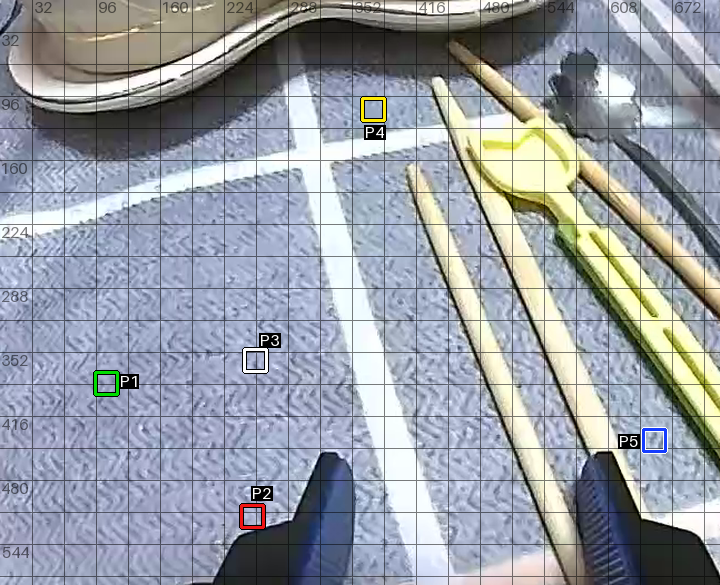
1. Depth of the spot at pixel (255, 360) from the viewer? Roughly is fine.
15 cm
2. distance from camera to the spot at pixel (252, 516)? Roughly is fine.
13 cm
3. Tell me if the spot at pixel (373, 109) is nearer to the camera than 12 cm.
no
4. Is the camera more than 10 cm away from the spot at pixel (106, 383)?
yes
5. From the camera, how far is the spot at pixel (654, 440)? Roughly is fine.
13 cm
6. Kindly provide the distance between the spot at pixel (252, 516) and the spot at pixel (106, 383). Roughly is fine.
5 cm
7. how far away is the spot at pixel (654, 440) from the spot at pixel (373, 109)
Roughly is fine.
12 cm
